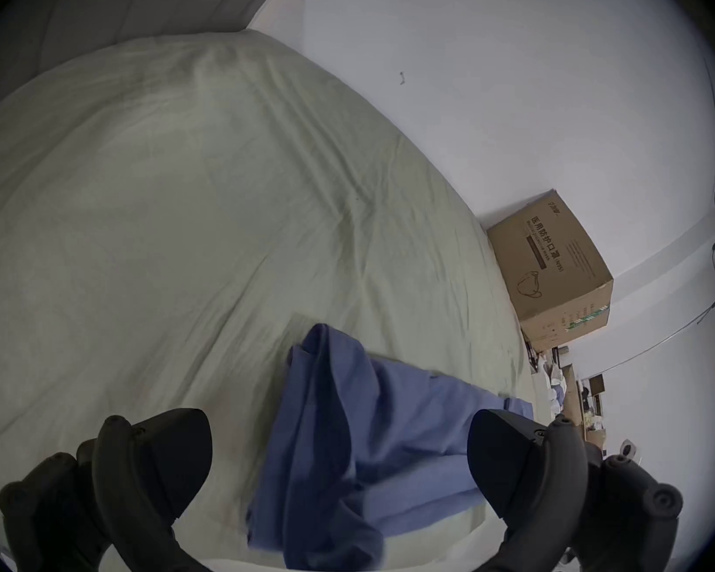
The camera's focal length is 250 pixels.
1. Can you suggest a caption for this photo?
A crumpled blue garment lies on a pale green bedsheet between two dark gripper fingers.
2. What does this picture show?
It shows a wide-angle view of a rumpled blue piece of fabric on a light green sheet, with my black gripper fingers on either side and a cardboard box off to the right.
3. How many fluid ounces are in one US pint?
There are 16 US fluid ounces in one US pint.
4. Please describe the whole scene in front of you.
I see a bed or similar surface covered with a wrinkled, pale green sheet, with a bunched-up blue cloth item lying near my two black gripper fingers. A brown cardboard box with Chinese writing stands beyond the edge on the right, with some clutter below it. White walls fill the background, and part of a grey panel shows at the top left.
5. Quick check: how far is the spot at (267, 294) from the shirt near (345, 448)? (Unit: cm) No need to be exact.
11 cm
